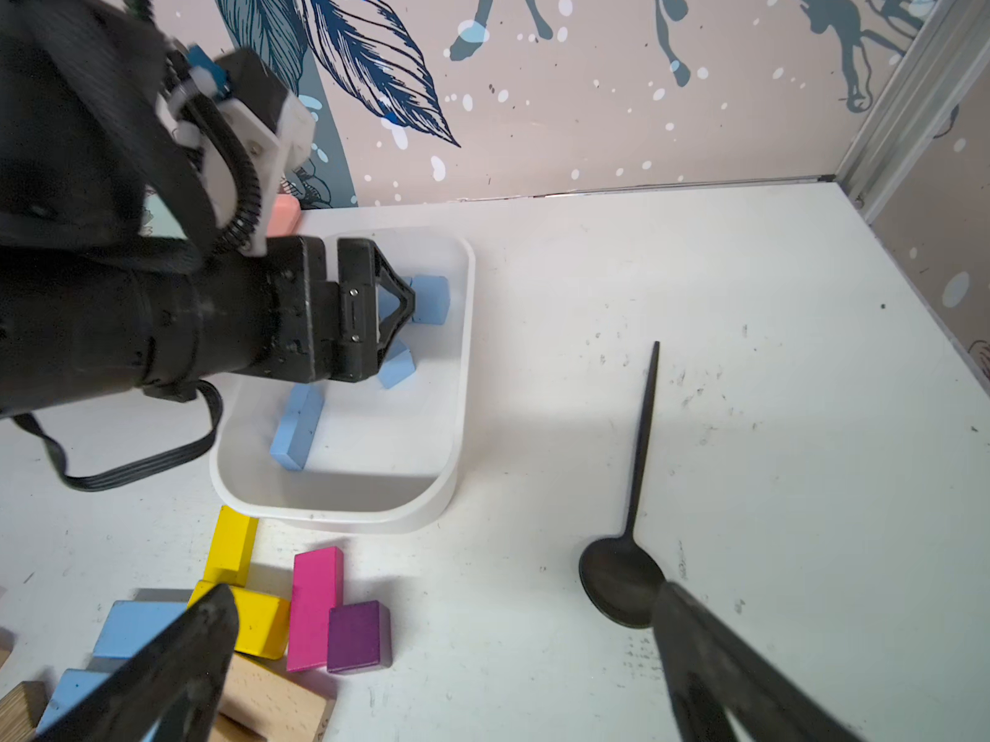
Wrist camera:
(1) For the black spoon at (620, 585), what's the left/right correction for the gripper?
Solution: Right 9.8 cm.
